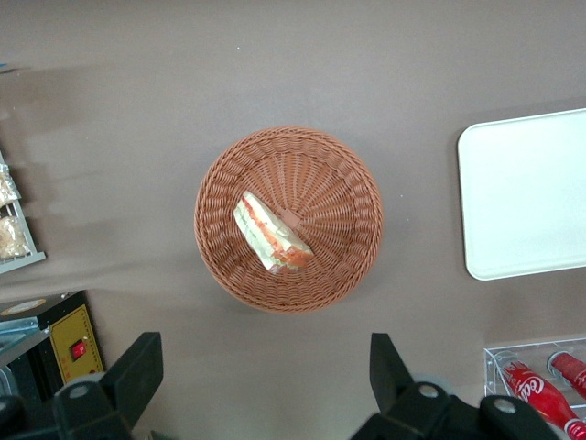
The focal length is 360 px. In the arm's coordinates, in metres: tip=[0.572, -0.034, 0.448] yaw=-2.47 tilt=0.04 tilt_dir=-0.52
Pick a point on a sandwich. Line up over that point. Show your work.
Sandwich: pixel (272, 234)
Going straight down, the gripper lands at: (290, 222)
Offset right in the image ≈ -0.024 m
Offset up in the image ≈ -0.006 m
Image right, in the arm's axes = (cos(yaw), sin(yaw)) = (cos(-2.47), sin(-2.47)) = (-0.783, -0.622)
Image up, in the arm's axes = (-sin(yaw), cos(yaw)) = (0.622, -0.783)
Move = offset right × image right + offset up × image up = -0.024 × (-0.783, -0.622) + (-0.006) × (0.622, -0.783) = (0.015, 0.020) m
Goal = tip + move = (0.572, -0.034) + (0.015, 0.020) = (0.587, -0.014) m
Distance to move = √(0.015² + 0.020²) = 0.025 m
Lined up to begin with (within 0.02 m)? 0.025 ≥ 0.02, so no
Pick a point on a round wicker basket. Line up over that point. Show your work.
Round wicker basket: pixel (339, 183)
Going straight down, the gripper lands at: (290, 222)
Offset right in the image ≈ 0.081 m
Offset up in the image ≈ 0.063 m
Image right, in the arm's axes = (cos(yaw), sin(yaw)) = (cos(-2.47), sin(-2.47)) = (-0.783, -0.622)
Image up, in the arm's axes = (-sin(yaw), cos(yaw)) = (0.622, -0.783)
Move = offset right × image right + offset up × image up = 0.081 × (-0.783, -0.622) + 0.063 × (0.622, -0.783) = (-0.024, -0.100) m
Goal = tip + move = (0.572, -0.034) + (-0.024, -0.100) = (0.548, -0.134) m
Distance to move = √((-0.024)² + (-0.100)²) = 0.103 m
Lined up to begin with (within 0.02 m)? 0.103 ≥ 0.02, so no
